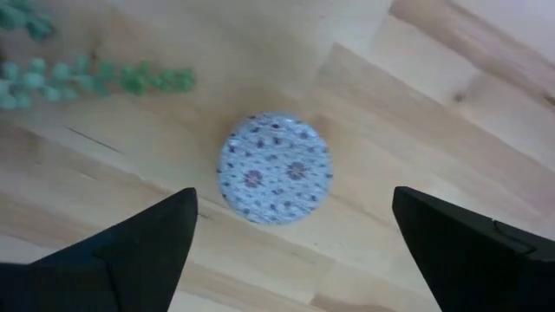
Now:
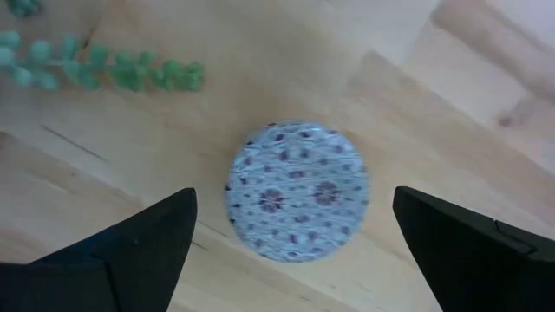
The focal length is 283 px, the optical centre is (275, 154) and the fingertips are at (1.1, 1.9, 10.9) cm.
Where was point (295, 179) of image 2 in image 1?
[271, 161]
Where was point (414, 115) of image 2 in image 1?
[377, 98]
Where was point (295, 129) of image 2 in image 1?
[268, 122]
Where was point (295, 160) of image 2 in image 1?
[269, 147]
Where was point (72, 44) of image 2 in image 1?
[84, 61]
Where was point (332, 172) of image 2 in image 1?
[300, 154]
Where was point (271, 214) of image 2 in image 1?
[254, 189]
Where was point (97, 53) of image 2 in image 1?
[105, 68]
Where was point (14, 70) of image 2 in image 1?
[44, 90]
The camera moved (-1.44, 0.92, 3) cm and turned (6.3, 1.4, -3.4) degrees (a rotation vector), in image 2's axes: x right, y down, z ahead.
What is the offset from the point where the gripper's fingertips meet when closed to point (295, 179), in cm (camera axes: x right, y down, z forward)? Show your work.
In image 1: (271, 161)
Lens distortion: small
Corrected for the turn = (271, 161) rotated by (-6.3, -1.4, 3.4) degrees = (263, 192)
Shift in x = 263 - 295 = -32 px
Pixels from centre = 263 - 275 = -12 px
Depth = (focal length * move right - pixels from centre * move ahead) / shift = (283 * (-1.44) - (-12) * 3) / (-32) = (-407.52 - (-36)) / (-32) = -371.52 / (-32) = 11.6 cm
Right of the camera = (x - centre x) * depth / focal length = (295 - 275) * 11.6 / 283 = 0.8 cm
Down from the camera = (y - centre y) * depth / focal length = (179 - 154) * 11.6 / 283 = 1.0 cm
Offset = (right, down, depth) - fingertips = (0.8, 1.0, 11.6) - (1.1, 1.9, 10.9) = (-0.3, -0.9, 0.7) cm
Would the fingertips close on that exact spot? maybe
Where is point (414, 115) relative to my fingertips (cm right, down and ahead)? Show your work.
In image 1: (377, 98)
Lens distortion: small
Corrected for the turn = (377, 98) rotated by (-6.3, -1.4, 3.4) degrees = (370, 136)
Shift in x = 370 - 414 = -44 px
Pixels from centre = 370 - 275 = 95 px
Depth = (focal length * move right - pixels from centre * move ahead) / shift = (283 * (-1.44) - 95 * 3) / (-44) = (-407.52 - 285) / (-44) = -692.52 / (-44) = 15.7 cm
Right of the camera = (x - centre x) * depth / focal length = (414 - 275) * 15.7 / 283 = 7.7 cm
Down from the camera = (y - centre y) * depth / focal length = (115 - 154) * 15.7 / 283 = -2.2 cm
Offset = (right, down, depth) - fingertips = (7.7, -2.2, 15.7) - (1.1, 1.9, 10.9) = (6.6, -4.1, 4.8) cm
Would the fingertips close on that exact spot? no
